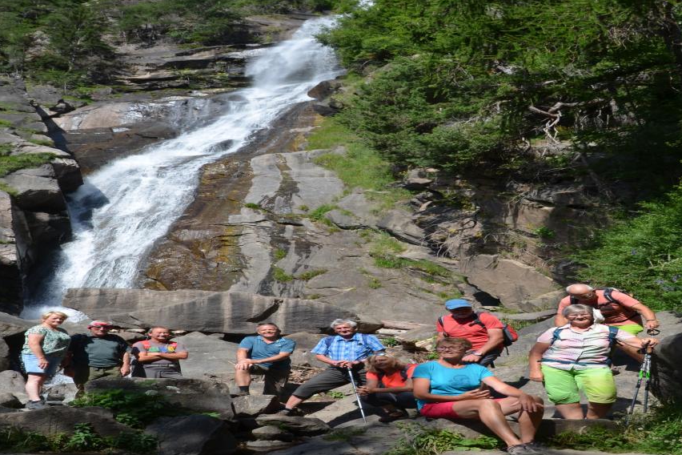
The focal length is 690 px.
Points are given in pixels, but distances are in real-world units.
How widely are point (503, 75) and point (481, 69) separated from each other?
0.92 metres

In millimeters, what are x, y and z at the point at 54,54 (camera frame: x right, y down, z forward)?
(-17548, -10608, 42819)

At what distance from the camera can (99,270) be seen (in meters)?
19.7

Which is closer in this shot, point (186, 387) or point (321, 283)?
point (186, 387)

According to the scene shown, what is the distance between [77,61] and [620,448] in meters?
44.1

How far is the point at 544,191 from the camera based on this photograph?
18.1 meters

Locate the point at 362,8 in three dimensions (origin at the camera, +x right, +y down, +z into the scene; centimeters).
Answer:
(102, -1041, 3279)

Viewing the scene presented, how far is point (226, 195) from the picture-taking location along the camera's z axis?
22695mm

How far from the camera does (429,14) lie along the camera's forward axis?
1638 cm

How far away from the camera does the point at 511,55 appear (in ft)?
48.2

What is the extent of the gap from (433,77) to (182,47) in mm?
38197

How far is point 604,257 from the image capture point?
44.9ft

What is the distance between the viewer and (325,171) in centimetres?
2408

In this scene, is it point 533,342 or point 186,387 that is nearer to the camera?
point 186,387

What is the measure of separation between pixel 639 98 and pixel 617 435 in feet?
39.8

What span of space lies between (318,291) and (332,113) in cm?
1473

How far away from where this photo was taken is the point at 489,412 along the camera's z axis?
5683 mm

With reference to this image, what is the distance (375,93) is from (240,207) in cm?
555

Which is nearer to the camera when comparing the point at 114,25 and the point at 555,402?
the point at 555,402

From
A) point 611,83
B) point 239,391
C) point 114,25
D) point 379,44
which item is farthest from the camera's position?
point 114,25

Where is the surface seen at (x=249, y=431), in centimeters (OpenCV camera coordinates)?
(-101, 226, 767)

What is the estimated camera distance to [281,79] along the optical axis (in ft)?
139

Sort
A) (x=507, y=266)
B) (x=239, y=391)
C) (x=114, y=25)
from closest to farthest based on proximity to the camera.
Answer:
(x=239, y=391)
(x=507, y=266)
(x=114, y=25)
